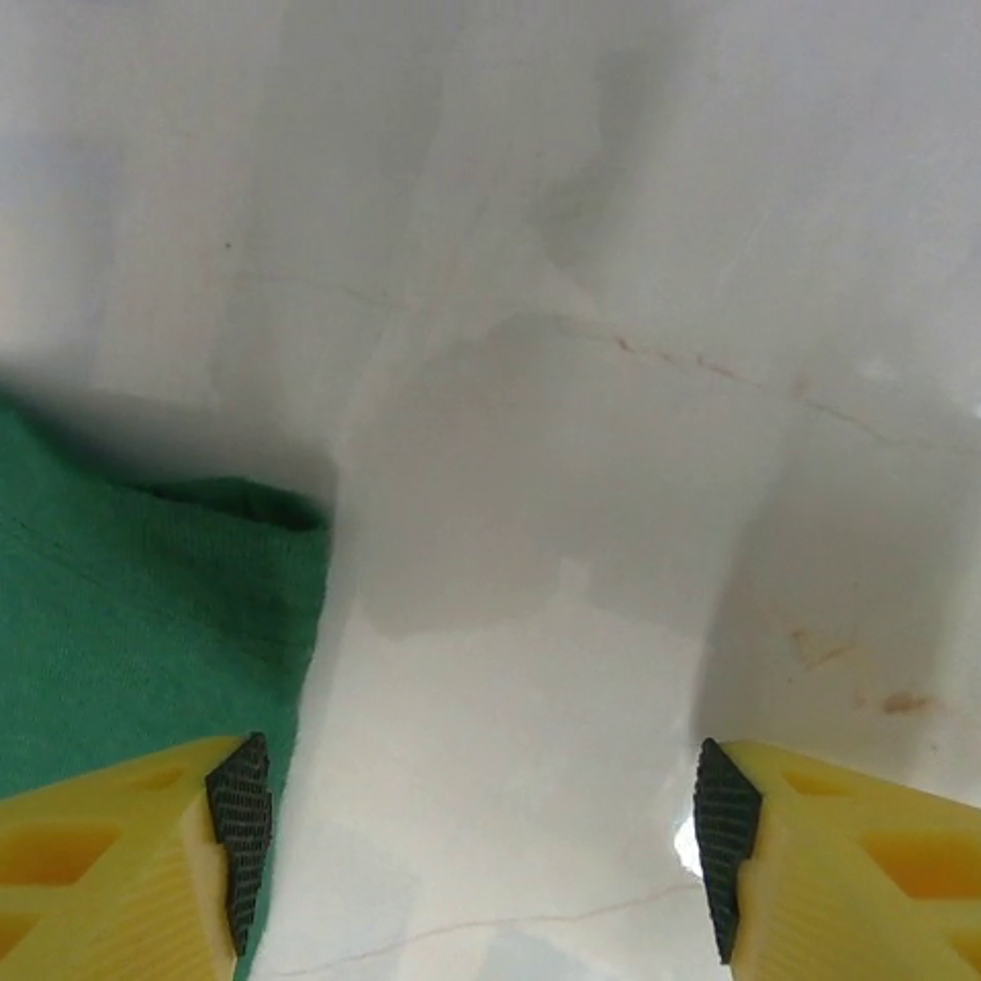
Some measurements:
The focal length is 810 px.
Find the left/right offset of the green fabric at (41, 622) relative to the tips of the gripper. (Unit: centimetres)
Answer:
left by 6.6
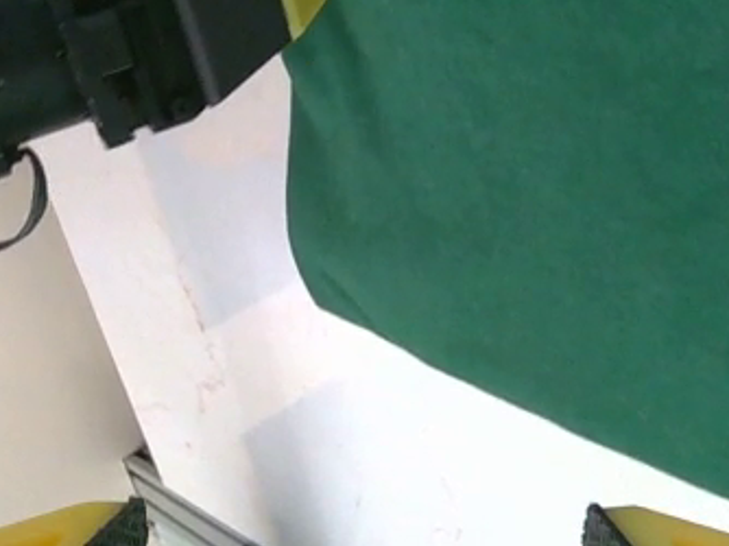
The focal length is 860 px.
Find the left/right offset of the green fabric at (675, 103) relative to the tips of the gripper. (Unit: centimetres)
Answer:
right by 8.5
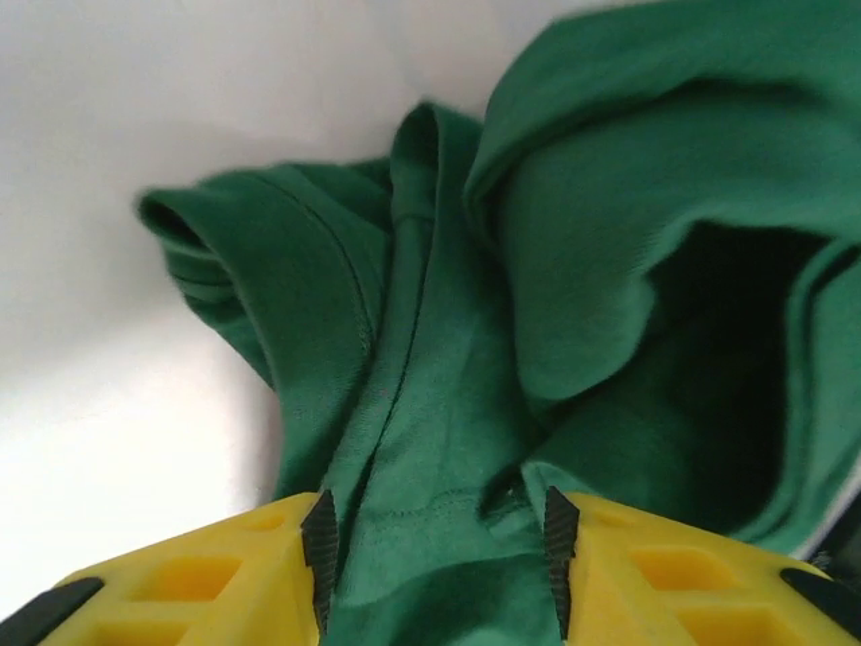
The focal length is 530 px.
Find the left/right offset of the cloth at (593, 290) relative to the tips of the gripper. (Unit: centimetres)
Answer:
right by 2.7
